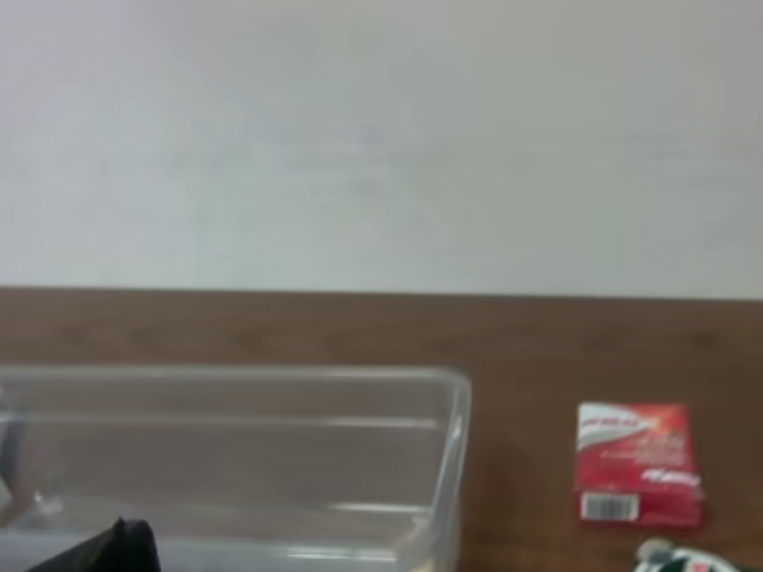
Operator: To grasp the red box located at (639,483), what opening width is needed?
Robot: About 6.5 centimetres.
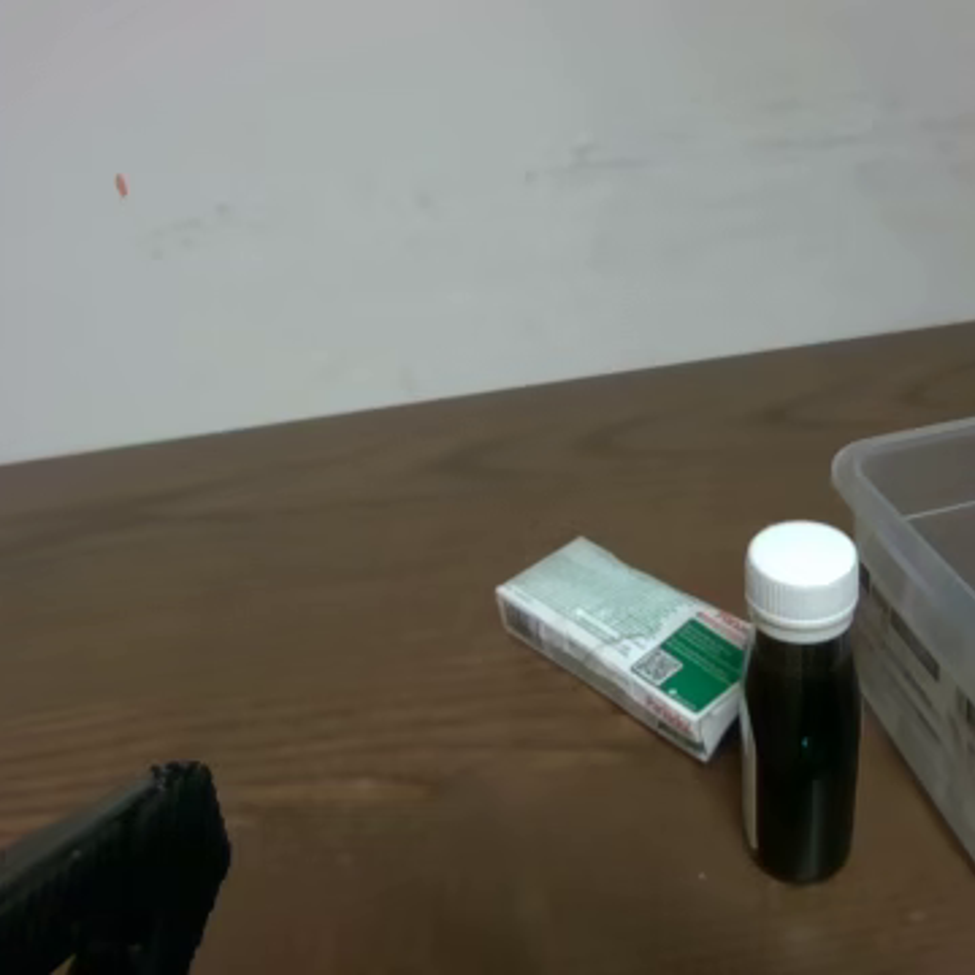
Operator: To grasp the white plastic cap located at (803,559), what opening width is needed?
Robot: About 2.8 centimetres.
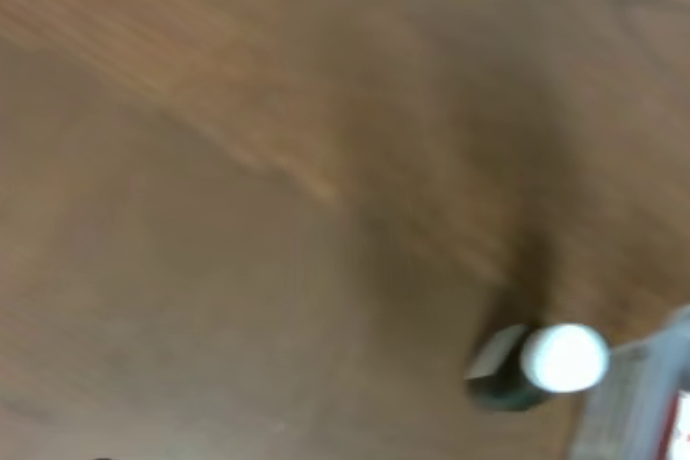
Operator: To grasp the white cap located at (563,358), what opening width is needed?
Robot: About 3.8 centimetres.
